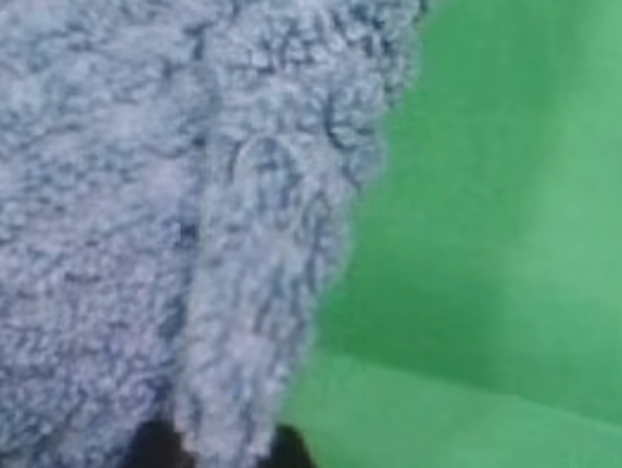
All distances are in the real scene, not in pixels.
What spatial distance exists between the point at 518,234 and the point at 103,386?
46 mm

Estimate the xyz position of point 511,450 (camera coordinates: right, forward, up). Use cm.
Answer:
(2.1, 12.8, -2.3)

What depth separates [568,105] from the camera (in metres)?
0.122

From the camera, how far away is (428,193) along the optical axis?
12.3cm

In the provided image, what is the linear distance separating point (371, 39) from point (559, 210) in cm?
2.7

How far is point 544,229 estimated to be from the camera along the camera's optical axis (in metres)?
0.124

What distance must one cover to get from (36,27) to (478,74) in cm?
4.6

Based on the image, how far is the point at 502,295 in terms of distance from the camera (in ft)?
0.411

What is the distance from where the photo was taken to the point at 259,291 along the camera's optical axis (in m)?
0.115

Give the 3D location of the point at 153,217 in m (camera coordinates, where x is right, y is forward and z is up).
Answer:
(-0.016, 0.119, 0.002)

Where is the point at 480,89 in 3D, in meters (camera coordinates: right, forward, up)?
(0.017, 0.121, 0.015)

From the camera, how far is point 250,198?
116mm

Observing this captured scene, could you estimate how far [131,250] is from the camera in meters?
0.119

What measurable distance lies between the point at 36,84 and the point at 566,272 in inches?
2.29

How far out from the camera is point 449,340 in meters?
0.126

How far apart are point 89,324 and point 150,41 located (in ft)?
0.098

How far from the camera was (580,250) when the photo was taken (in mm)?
124
